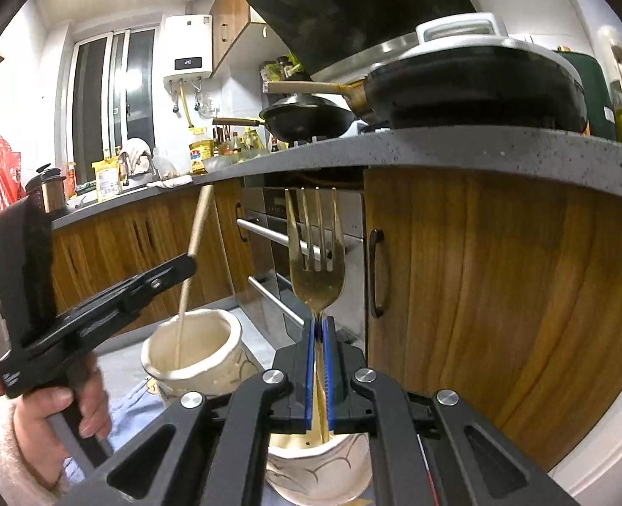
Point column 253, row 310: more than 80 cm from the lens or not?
yep
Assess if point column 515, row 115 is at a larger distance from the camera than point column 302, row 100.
nope
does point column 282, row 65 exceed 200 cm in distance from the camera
nope
